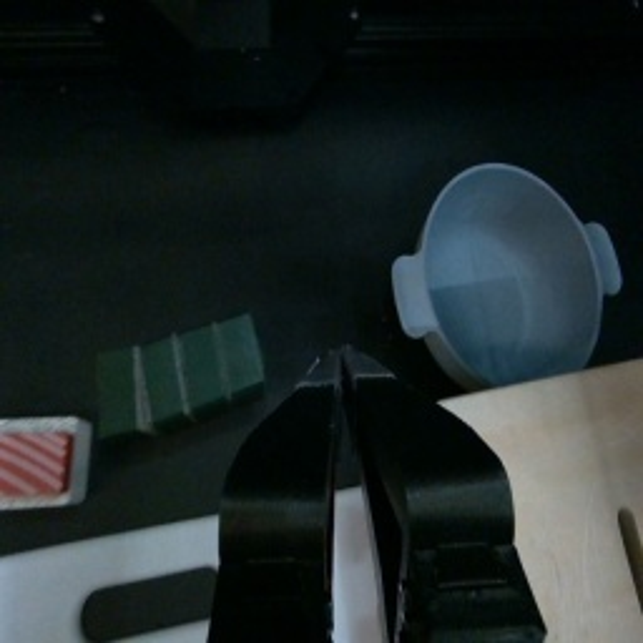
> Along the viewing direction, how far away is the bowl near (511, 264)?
Approx. 30.7 centimeters.
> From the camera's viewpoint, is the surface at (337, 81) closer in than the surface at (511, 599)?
No.
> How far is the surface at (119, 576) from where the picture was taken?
Approx. 22.4 centimeters.
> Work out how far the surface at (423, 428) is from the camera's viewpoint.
Approx. 8.6 centimeters.
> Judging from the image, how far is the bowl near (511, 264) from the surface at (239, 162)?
Approx. 21.9 centimeters.
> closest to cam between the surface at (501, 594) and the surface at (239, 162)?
The surface at (501, 594).
